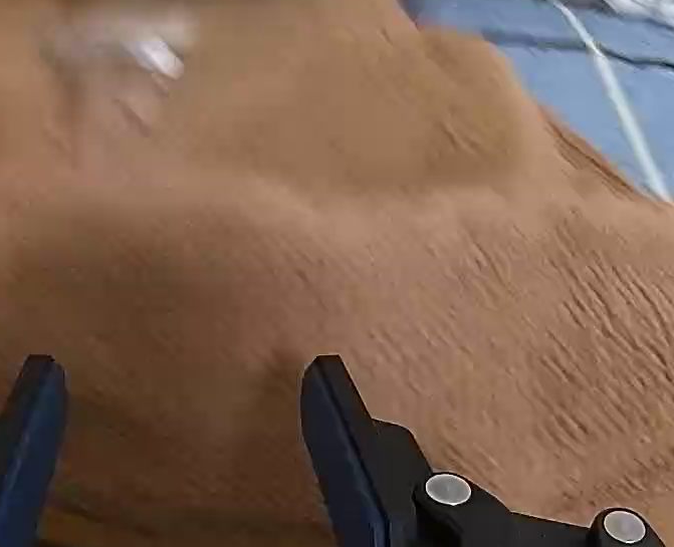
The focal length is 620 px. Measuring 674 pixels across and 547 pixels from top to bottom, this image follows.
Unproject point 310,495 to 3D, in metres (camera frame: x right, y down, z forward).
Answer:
(-0.004, 0.047, 0.126)

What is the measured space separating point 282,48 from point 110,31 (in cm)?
8.4

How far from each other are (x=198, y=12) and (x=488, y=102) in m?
0.133

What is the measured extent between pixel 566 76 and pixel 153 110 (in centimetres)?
22.1

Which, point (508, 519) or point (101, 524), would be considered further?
point (101, 524)

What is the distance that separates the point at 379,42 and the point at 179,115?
77mm

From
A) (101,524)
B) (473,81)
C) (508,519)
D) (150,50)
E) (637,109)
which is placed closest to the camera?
(508,519)

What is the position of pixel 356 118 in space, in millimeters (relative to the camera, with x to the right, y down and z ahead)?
(7, -50, 197)

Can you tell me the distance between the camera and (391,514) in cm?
7.9

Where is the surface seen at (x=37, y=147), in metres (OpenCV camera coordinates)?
(-0.107, -0.046, 0.202)

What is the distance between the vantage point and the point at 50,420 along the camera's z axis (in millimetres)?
93

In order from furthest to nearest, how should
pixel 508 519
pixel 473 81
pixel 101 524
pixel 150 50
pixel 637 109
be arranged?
pixel 637 109, pixel 150 50, pixel 473 81, pixel 101 524, pixel 508 519

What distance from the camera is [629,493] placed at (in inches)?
5.23

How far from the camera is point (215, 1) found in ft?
0.809

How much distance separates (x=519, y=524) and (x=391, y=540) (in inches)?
0.81

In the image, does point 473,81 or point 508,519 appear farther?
point 473,81

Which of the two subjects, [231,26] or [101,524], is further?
[231,26]

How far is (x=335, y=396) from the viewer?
0.338ft

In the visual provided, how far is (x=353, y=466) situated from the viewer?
8.9cm

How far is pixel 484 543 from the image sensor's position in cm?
7.3

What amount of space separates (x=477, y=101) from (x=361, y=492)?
5.88 inches

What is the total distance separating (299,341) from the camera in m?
0.131

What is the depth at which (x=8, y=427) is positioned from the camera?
0.083 metres
